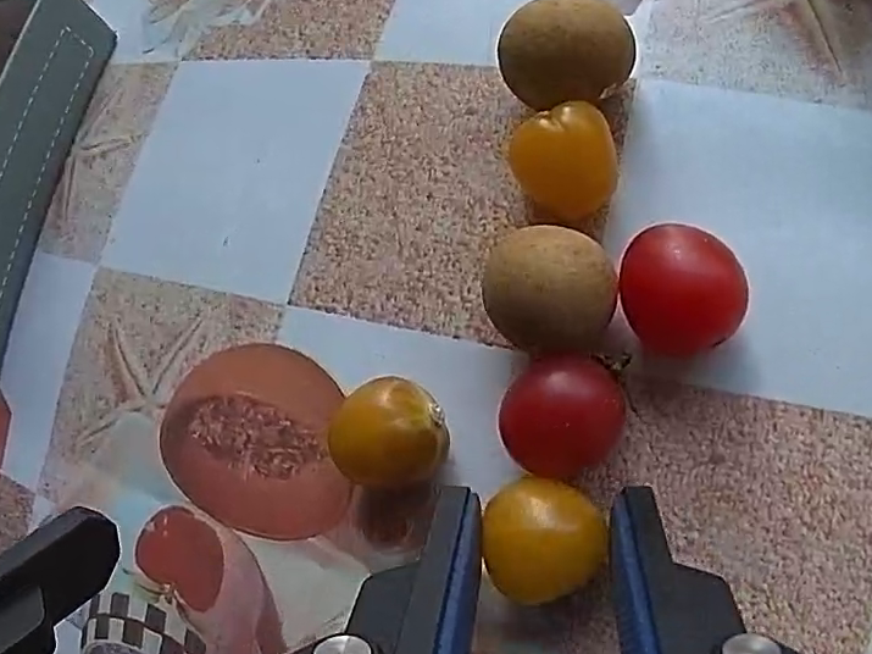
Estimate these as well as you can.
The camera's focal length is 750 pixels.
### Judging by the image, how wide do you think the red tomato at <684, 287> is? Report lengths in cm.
Roughly 2.2 cm.

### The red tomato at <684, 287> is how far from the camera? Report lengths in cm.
Roughly 12.4 cm.

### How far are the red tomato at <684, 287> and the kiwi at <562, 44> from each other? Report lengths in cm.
Roughly 5.4 cm.

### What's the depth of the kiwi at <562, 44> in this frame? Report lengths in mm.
Roughly 138 mm.

